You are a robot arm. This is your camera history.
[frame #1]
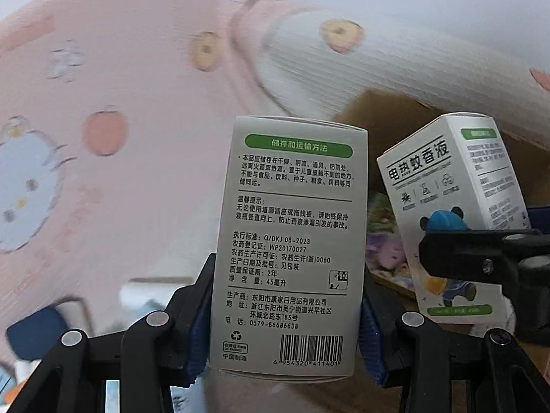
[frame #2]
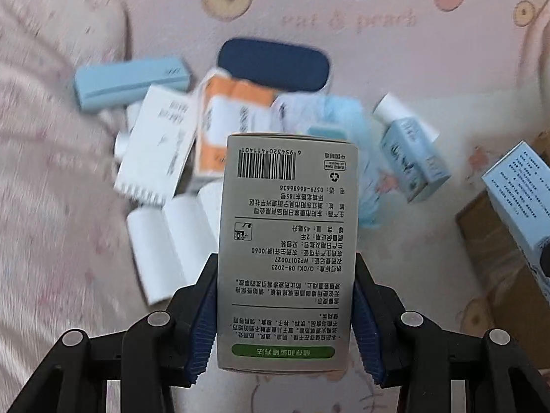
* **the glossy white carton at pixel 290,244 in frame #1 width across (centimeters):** 5.1
